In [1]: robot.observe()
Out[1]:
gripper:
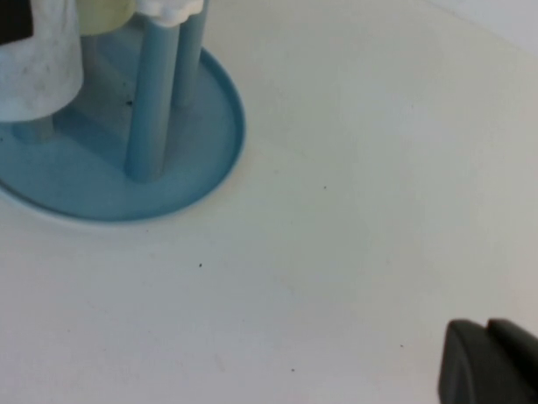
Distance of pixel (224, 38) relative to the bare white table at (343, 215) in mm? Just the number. 183
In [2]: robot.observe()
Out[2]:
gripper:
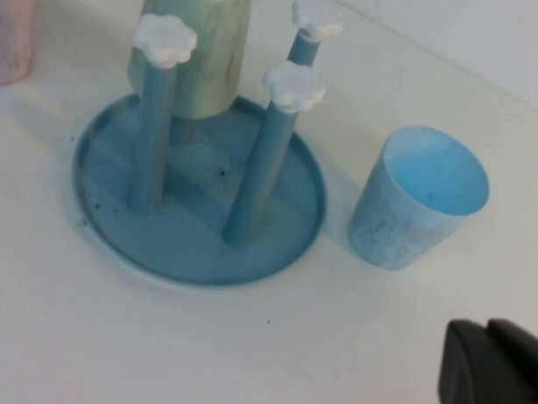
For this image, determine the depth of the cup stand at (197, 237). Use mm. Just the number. 372
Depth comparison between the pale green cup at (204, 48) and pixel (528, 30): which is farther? pixel (528, 30)
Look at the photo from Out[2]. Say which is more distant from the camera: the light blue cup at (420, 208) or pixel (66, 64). pixel (66, 64)
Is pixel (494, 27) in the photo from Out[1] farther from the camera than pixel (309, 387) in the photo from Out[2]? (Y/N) Y.
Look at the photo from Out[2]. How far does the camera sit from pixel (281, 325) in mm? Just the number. 350
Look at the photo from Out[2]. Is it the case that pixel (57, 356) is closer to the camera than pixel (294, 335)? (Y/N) Y.
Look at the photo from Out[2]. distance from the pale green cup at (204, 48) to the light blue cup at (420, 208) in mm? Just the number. 163
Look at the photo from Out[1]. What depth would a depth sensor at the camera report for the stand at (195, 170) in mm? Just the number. 366
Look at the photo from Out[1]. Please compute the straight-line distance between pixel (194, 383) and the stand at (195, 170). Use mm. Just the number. 143
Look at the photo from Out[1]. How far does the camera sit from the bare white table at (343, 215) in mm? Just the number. 388
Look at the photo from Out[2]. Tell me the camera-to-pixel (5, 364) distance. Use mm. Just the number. 290
